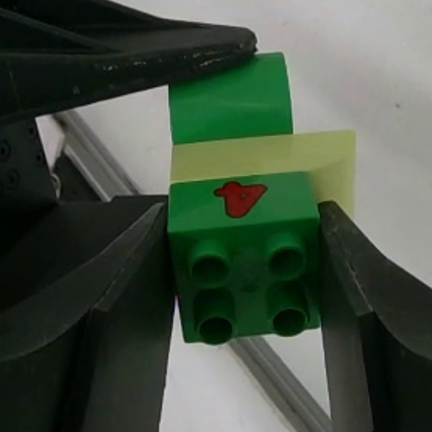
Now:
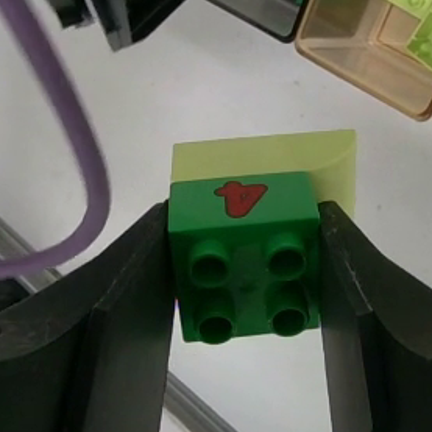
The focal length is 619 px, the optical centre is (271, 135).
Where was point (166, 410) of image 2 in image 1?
[232, 351]
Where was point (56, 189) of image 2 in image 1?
[156, 111]
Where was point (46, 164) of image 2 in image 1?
hidden
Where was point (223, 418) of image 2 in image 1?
[293, 373]
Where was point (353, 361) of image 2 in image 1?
on the gripper
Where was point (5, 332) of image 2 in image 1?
on the gripper
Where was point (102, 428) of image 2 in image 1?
on the gripper
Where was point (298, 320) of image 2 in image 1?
on the gripper
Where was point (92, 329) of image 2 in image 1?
on the gripper
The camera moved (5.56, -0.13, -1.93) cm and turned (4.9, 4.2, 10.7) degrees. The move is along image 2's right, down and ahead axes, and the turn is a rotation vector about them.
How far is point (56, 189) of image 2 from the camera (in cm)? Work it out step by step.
In image 1: (156, 111)
Lens distortion: small
With the camera's turn undone = (156, 111) rotated by (-4.9, -4.2, -10.7) degrees = (111, 190)
Shift in x = 111 - 56 = 55 px
Pixels from centre = 111 - 271 = -160 px
Depth = (focal length * move right - pixels from centre * move ahead) / shift = (619 * 5.56 - (-160) * (-1.93)) / 55 = (3441.64 - 308.8) / 55 = 3132.84 / 55 = 57.0 cm
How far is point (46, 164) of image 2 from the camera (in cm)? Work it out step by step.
In image 1: hidden, so can't triangulate
Depth by eye ~ 57.2 cm
